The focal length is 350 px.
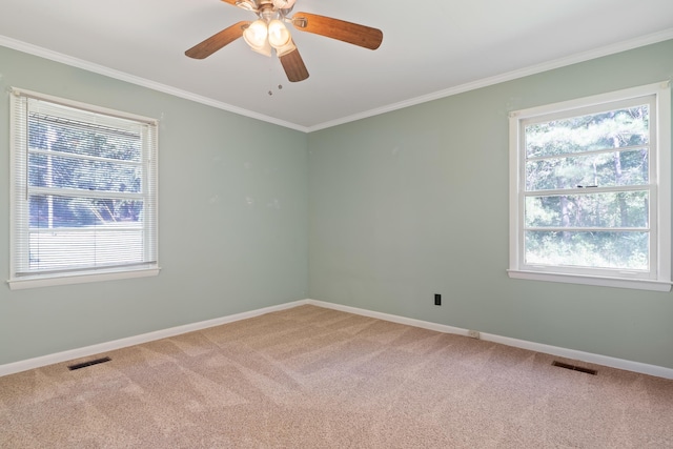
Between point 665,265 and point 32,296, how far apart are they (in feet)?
15.7

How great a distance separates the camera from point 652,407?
2.15 metres

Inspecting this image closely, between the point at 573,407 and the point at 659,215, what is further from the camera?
the point at 659,215

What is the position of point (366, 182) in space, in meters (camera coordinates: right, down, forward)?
(0.37, -0.52, 4.29)

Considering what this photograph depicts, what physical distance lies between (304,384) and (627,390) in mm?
2203

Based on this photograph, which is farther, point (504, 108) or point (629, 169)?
point (504, 108)

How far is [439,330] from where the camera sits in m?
3.64

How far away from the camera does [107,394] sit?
231 centimetres

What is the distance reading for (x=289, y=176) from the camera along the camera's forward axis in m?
4.71

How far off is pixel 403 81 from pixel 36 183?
3.25 meters

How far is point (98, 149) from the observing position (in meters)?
3.07

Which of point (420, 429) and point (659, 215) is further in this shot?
point (659, 215)

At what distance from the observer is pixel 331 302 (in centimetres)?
464

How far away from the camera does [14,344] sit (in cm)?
263

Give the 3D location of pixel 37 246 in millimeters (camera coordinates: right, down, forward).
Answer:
(-2376, 175, 2760)

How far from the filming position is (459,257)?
3529 millimetres

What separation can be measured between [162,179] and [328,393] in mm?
2561

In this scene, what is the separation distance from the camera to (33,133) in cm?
274

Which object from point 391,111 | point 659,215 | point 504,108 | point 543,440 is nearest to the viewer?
point 543,440

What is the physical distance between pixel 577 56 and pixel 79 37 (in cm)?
387

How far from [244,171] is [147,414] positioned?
2734 millimetres

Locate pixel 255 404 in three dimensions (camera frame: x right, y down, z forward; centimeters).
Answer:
(-51, 114, 220)

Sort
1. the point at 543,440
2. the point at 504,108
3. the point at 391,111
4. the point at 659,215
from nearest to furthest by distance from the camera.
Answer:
the point at 543,440 < the point at 659,215 < the point at 504,108 < the point at 391,111
